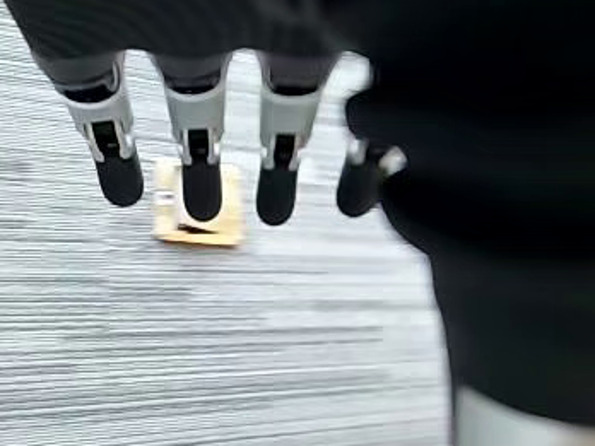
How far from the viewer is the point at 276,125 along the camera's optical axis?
15.6 centimetres

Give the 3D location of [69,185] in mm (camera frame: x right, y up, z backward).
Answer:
(-236, 37, -559)

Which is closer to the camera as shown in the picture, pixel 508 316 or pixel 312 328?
pixel 508 316

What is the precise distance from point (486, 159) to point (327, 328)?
600 millimetres

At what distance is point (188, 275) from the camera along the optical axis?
58.7 cm

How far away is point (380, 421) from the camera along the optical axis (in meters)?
0.633

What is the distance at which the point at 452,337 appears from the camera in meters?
0.066

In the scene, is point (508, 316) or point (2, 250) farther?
point (2, 250)

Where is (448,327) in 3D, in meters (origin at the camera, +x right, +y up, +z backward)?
(0.019, -0.013, -0.067)

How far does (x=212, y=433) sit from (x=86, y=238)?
245 millimetres

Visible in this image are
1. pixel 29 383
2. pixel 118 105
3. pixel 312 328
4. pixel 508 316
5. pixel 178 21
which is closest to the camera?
pixel 508 316

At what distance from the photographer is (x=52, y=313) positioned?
1.687 feet

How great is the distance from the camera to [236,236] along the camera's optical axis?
0.623 m

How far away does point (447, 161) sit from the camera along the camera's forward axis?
0.060 m

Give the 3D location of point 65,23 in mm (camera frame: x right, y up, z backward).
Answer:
(-37, 31, -89)

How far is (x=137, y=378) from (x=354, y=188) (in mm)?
448

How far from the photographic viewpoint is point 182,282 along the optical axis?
0.582 metres

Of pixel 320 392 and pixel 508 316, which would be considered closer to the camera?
pixel 508 316

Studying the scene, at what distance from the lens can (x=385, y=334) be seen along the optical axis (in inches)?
26.44

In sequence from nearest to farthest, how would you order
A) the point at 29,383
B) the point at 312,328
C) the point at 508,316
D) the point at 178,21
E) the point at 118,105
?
the point at 508,316
the point at 178,21
the point at 118,105
the point at 29,383
the point at 312,328

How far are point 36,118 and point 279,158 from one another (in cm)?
48.0

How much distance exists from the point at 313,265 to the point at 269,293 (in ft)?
0.230

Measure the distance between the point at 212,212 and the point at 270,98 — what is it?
85 mm
